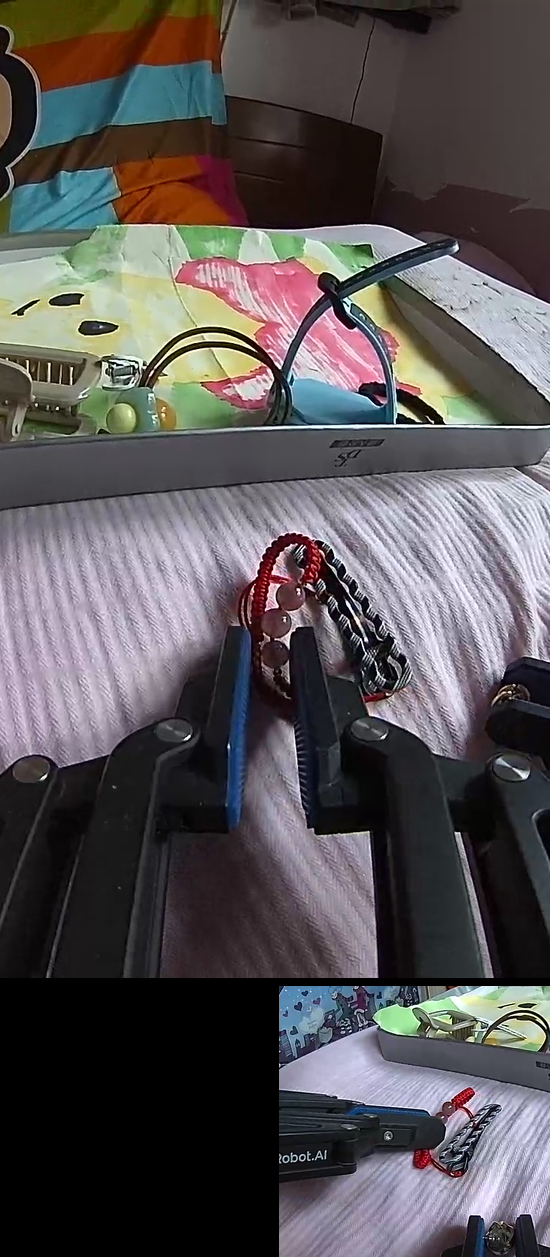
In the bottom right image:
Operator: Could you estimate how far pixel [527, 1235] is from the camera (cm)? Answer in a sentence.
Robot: From the viewpoint of this photo, pixel [527, 1235] is 9.2 cm away.
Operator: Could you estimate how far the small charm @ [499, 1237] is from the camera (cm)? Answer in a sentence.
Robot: From the viewpoint of this photo, the small charm @ [499, 1237] is 10.5 cm away.
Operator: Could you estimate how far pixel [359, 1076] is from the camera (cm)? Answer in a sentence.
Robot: From the viewpoint of this photo, pixel [359, 1076] is 26.1 cm away.
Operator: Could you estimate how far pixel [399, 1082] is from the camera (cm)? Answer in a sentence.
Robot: From the viewpoint of this photo, pixel [399, 1082] is 23.7 cm away.
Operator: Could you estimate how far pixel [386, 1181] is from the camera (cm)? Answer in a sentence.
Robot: From the viewpoint of this photo, pixel [386, 1181] is 15.5 cm away.
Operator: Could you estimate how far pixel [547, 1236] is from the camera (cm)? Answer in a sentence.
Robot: From the viewpoint of this photo, pixel [547, 1236] is 10.1 cm away.
